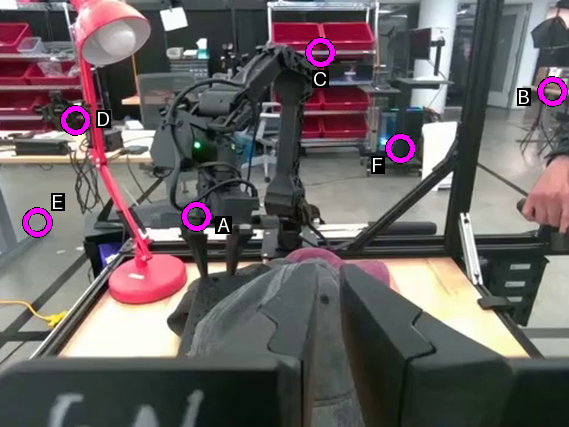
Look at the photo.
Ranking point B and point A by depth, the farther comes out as point B.
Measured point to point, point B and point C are 10 feet apart.
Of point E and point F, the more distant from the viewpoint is point F.
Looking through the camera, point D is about 8 feet away.
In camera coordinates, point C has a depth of 12 feet.
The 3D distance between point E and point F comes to 11 feet.
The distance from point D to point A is 8 feet.
